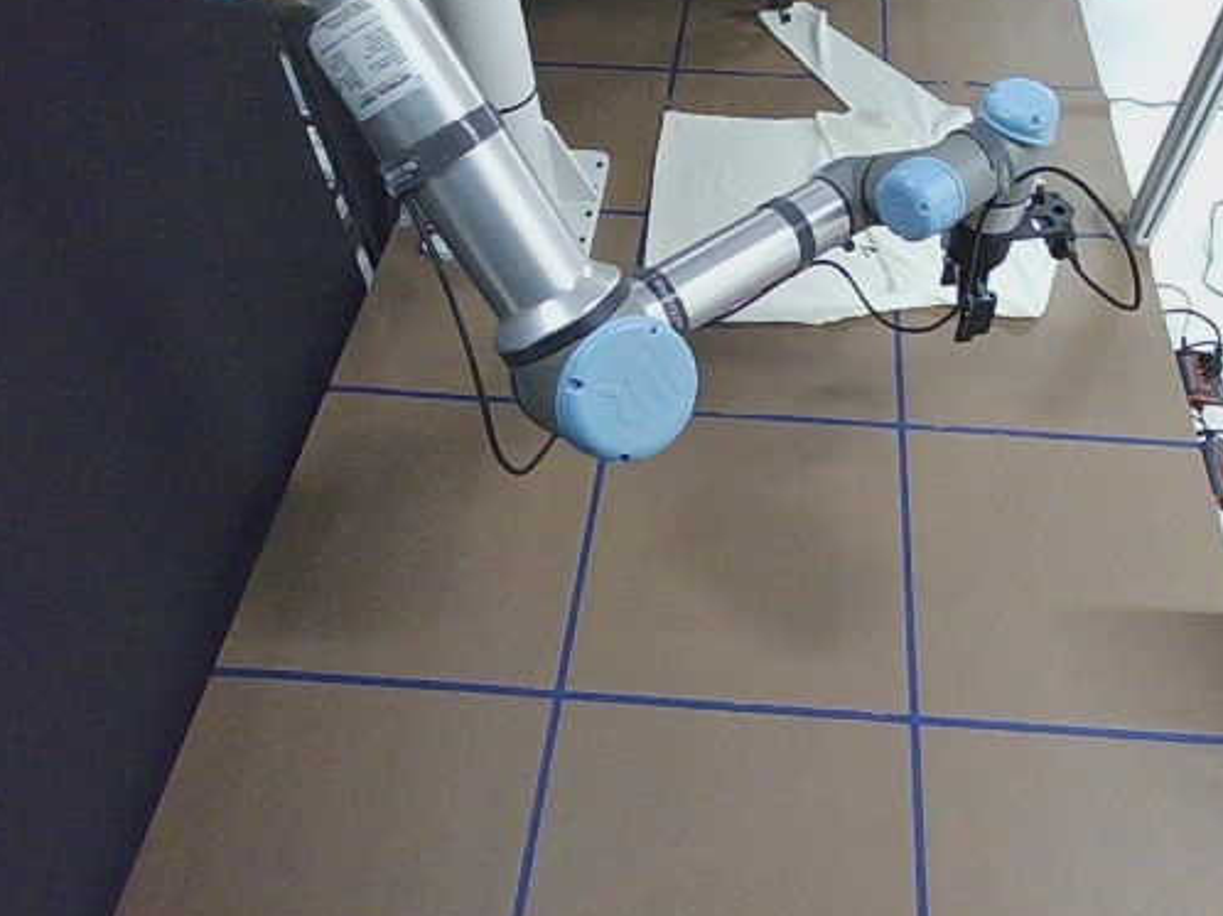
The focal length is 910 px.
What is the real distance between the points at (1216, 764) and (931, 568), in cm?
36.3
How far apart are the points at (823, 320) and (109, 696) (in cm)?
97.9
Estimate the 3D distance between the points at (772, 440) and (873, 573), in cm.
23.0
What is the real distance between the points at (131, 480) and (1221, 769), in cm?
118.6
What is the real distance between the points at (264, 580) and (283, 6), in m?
0.75
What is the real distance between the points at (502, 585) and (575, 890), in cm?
35.3
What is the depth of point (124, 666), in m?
0.95
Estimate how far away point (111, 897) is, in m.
0.92
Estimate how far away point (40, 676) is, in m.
0.83
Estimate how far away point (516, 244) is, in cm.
65.4
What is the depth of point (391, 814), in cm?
94.6
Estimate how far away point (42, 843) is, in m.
0.86
